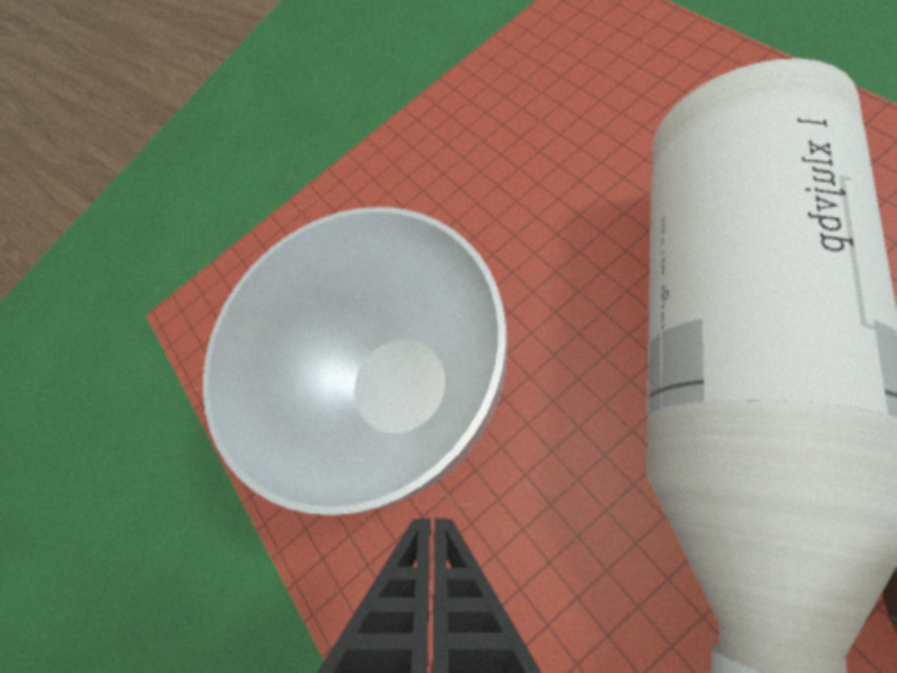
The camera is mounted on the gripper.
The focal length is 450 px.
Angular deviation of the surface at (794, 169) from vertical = 89 degrees
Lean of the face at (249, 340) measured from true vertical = 11 degrees
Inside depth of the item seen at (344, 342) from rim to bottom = 5.4 cm
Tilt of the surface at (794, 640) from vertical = 62 degrees
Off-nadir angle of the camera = 25 degrees
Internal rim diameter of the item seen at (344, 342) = 10.0 cm
